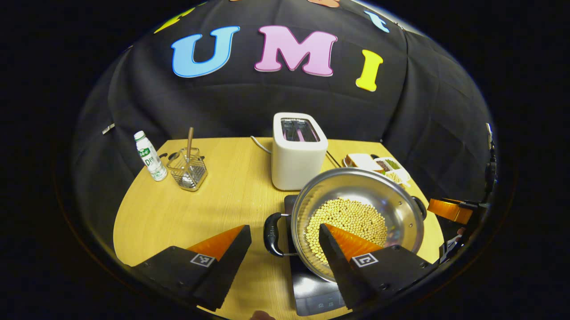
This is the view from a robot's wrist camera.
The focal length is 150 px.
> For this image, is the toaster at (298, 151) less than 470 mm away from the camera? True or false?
true
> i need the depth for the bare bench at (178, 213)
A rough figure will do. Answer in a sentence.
I'd say 243 mm.
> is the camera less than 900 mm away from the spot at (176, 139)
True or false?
true
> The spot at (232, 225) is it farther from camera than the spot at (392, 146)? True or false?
false
